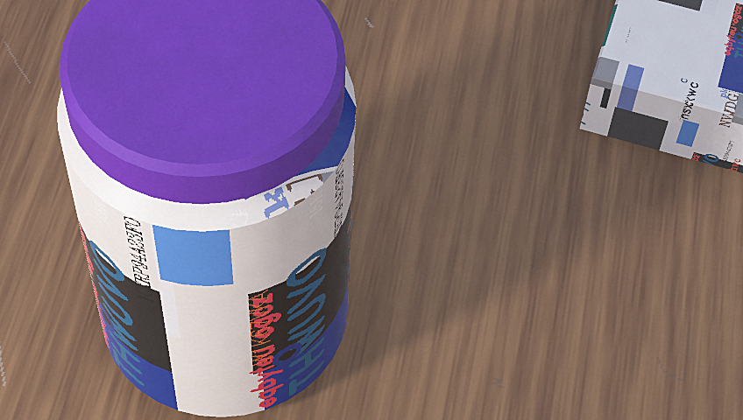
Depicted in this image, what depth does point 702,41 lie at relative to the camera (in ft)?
1.638

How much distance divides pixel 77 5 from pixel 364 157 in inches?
4.55

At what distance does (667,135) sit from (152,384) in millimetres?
182

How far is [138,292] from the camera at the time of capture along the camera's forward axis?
1.301 feet

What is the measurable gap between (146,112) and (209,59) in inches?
0.82

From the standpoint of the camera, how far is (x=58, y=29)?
530 mm

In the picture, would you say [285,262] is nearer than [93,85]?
No

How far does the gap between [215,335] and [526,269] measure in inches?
4.63

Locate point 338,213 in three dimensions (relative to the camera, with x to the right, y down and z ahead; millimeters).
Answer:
(-8, 1, 395)

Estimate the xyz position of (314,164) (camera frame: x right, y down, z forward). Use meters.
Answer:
(-0.014, -0.011, 0.372)

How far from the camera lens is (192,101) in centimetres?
36.0

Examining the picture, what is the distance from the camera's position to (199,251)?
0.372m

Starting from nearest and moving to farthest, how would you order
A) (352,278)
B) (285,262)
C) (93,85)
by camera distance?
(93,85), (285,262), (352,278)

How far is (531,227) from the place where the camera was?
1.615 ft

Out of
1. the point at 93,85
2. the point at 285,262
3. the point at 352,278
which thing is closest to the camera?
the point at 93,85

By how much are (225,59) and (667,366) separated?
0.177 m

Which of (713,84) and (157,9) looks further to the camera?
(713,84)

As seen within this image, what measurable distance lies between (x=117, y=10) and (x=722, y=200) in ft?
0.713

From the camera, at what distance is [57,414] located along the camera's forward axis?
1.481 ft

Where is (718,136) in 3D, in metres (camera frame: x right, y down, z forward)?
(0.109, -0.023, 0.495)

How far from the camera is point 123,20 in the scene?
37.3cm

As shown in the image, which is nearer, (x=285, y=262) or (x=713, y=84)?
(x=285, y=262)

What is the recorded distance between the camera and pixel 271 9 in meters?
0.376
